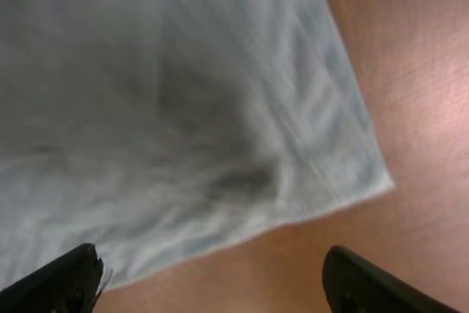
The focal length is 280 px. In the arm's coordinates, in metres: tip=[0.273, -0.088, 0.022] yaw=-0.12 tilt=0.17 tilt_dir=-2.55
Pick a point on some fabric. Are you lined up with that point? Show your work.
Fabric: at (155, 131)
Spot straight below the gripper: (221, 196)
Gap right in the image ≈ -0.027 m
Gap up in the image ≈ 0.030 m
Image right, in the arm's axes = (cos(yaw), sin(yaw)) = (cos(-0.12), sin(-0.12)) = (0.993, -0.120)
Image up, in the arm's axes = (-sin(yaw), cos(yaw)) = (0.120, 0.993)
Move = gap right × image right + gap up × image up = -0.027 × (0.993, -0.120) + 0.030 × (0.120, 0.993) = (-0.023, 0.033) m
Target = tip + move = (0.273, -0.088) + (-0.023, 0.033) = (0.250, -0.055) m
Length of the move = √((-0.023)² + 0.033²) = 0.040 m
Lined up (within 0.02 m)? 0.040 ≥ 0.02, so no
